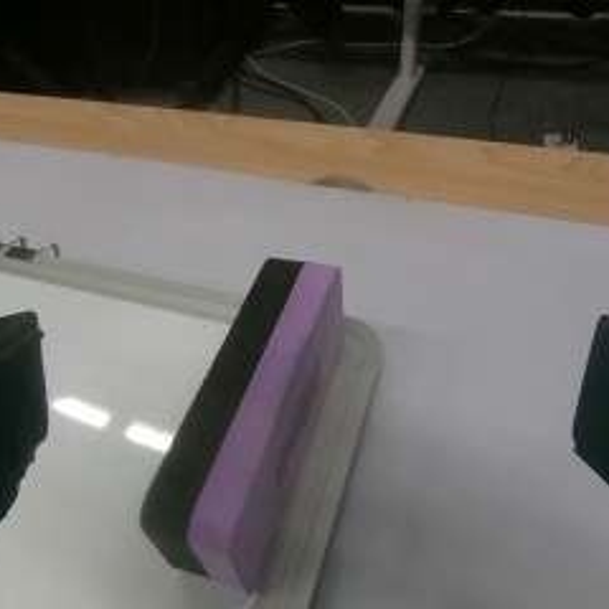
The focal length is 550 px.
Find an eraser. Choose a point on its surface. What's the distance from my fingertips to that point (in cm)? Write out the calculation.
Where the fingertips would meet: pixel (296, 336), depth ≈ 11.2 cm
Eraser: pixel (255, 425), depth ≈ 16.2 cm
Ahead = object depth − fingertip depth = 16.2 − 11.2 = 5.0 cm
Right of the fingertips ≈ -0.8 cm
Down from the fingertips ≈ 2.9 cm
Straight-line distance = √(ahead² + right² + down²) = √(5.0² + (-0.8)² + 2.9²) = 5.8 cm
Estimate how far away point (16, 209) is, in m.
0.355
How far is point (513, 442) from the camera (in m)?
0.210
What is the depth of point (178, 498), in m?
0.151
